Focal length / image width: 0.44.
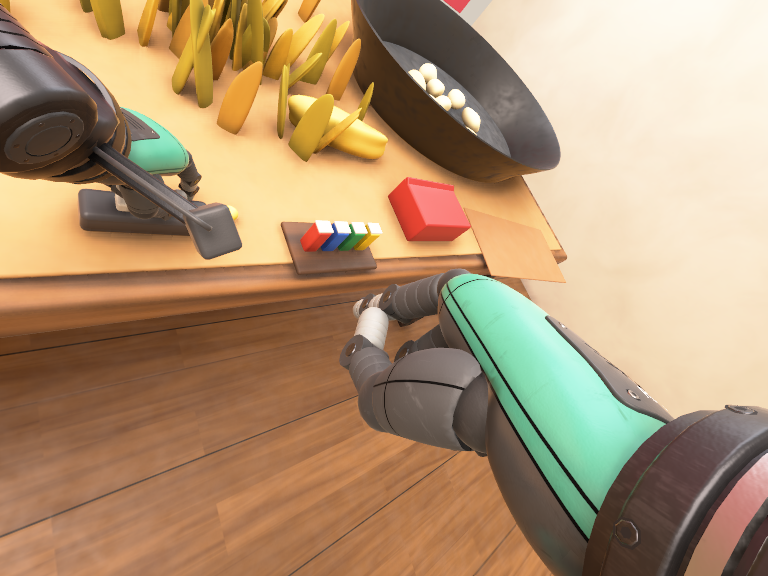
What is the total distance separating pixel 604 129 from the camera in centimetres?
207.8

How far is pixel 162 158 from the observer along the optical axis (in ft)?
0.874

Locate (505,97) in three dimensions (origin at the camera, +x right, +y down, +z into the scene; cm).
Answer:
(42.3, -66.3, 123.6)

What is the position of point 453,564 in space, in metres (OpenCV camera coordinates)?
(0.240, 0.956, 1.228)

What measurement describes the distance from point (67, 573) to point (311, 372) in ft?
2.288

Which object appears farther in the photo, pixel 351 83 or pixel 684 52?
pixel 684 52

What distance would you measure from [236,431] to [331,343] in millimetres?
437

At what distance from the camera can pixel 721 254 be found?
1.773 meters

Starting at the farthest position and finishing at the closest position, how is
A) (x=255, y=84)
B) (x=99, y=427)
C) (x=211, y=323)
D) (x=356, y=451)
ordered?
(x=356, y=451) → (x=211, y=323) → (x=99, y=427) → (x=255, y=84)

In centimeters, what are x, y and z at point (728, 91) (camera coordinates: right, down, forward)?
(165.2, -94.2, 170.3)

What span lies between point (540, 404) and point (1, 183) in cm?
45.2

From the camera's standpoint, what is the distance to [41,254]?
306 mm

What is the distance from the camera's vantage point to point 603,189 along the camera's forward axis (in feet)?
6.921

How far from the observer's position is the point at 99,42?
433 mm

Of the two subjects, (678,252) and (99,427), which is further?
(678,252)

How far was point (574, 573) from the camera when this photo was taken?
64 millimetres

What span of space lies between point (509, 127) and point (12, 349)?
1.518 m

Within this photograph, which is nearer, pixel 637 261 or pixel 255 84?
pixel 255 84

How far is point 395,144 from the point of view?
770mm

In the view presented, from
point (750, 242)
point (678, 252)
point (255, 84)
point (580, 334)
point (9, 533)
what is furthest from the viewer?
point (580, 334)

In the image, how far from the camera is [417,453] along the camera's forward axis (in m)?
1.340

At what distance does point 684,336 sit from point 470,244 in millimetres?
1849

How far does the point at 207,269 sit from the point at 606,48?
258.3 centimetres
